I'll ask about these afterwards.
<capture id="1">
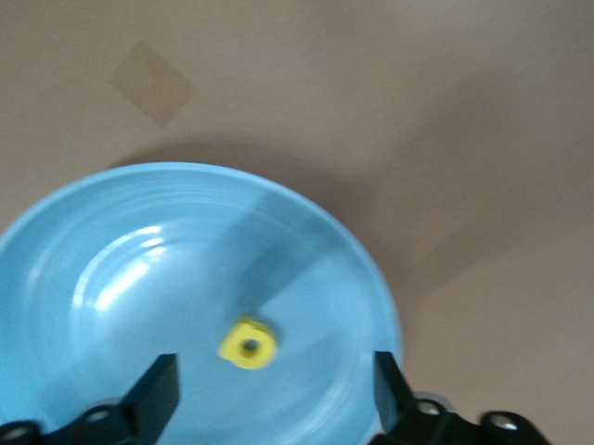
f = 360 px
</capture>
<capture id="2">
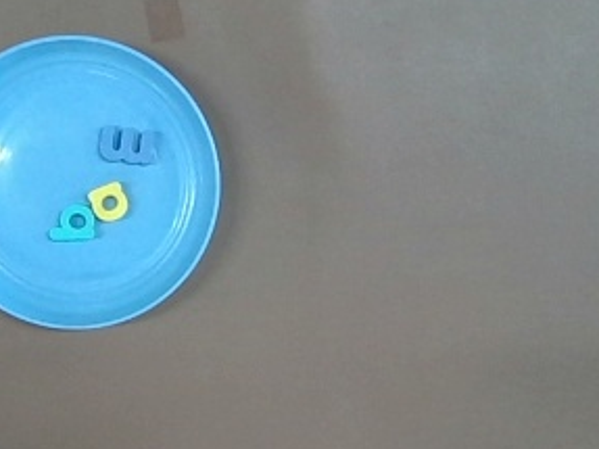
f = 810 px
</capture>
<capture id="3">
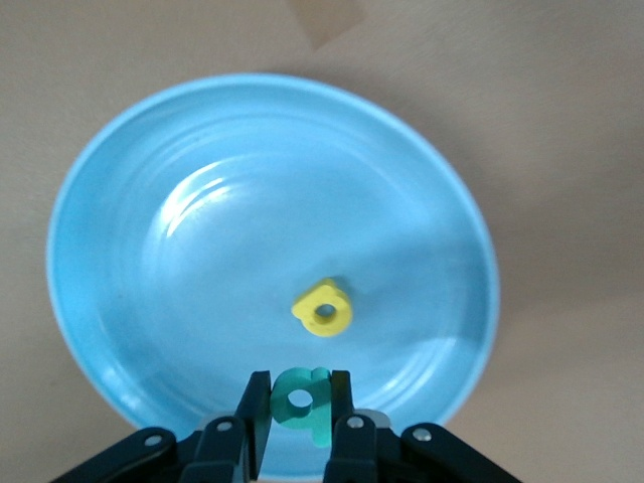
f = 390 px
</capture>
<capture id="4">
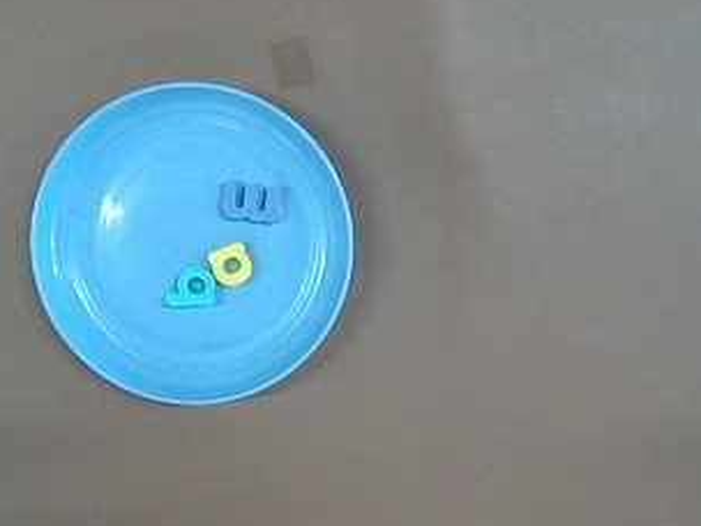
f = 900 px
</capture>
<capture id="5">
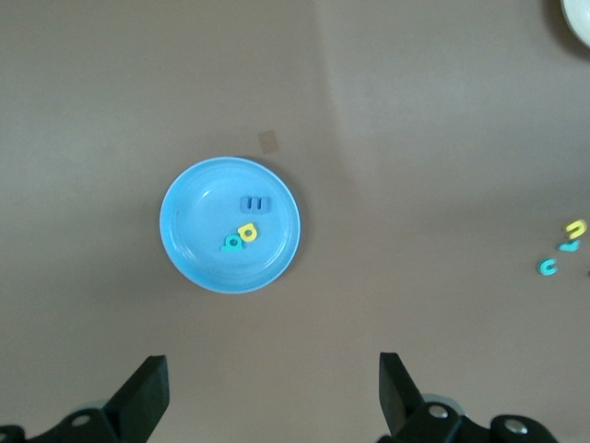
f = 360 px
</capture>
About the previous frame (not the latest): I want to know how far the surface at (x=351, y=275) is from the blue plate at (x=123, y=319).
14.9 cm.
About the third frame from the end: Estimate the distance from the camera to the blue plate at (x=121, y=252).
18.2 cm.
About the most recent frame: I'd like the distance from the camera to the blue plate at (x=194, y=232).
52.4 cm.
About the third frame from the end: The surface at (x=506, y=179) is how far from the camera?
16.8 cm.
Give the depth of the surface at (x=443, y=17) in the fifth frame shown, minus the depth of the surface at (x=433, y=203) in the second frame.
-12.7 cm.
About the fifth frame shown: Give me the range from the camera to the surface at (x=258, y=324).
56.6 cm.
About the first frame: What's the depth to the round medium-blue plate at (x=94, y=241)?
16.7 cm.
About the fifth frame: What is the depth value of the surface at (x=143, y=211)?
52.3 cm.
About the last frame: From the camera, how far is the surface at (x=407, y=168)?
51.1 cm.
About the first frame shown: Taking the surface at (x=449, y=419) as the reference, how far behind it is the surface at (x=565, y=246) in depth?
8.3 cm.
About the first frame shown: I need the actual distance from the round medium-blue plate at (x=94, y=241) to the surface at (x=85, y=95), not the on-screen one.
6.5 cm.
